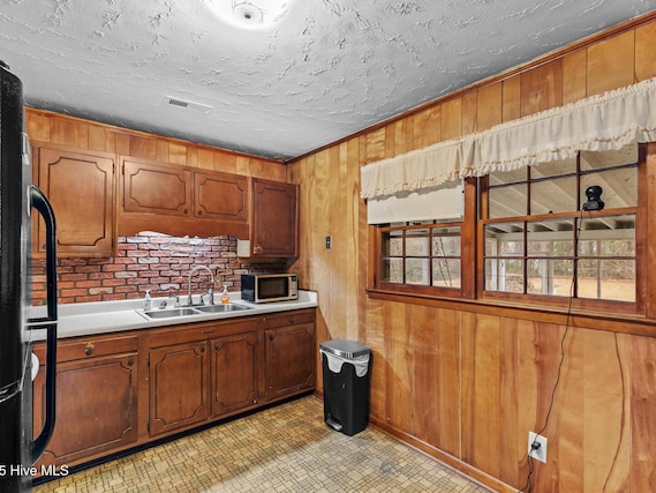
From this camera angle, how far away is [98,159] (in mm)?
2618

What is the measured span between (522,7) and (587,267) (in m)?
1.30

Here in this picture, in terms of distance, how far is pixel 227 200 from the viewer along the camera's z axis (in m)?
3.27

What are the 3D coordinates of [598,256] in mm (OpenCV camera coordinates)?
(1376, 53, 1741)

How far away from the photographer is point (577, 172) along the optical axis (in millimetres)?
1843

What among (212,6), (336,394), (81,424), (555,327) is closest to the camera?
(212,6)

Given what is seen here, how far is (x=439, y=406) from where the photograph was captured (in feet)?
7.90

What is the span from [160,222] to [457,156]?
92.6 inches

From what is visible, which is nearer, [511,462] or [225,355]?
[511,462]

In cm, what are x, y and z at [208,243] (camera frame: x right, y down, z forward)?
(-120, -3, 349)

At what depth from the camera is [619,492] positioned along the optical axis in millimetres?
1639

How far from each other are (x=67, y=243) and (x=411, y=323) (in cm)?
257

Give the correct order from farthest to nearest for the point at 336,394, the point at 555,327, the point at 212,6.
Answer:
the point at 336,394 > the point at 555,327 > the point at 212,6

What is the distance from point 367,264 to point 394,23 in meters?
1.80

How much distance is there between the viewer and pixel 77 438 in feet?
7.49

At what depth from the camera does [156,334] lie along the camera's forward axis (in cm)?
255

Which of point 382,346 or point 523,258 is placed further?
point 382,346

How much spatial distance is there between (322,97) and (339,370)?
6.76 feet

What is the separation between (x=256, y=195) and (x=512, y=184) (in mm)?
2259

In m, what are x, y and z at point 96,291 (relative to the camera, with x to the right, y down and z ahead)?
(-1.91, 0.37, 2.87)

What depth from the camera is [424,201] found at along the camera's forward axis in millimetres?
2496

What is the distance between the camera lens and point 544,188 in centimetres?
200

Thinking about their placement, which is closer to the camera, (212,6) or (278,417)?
(212,6)
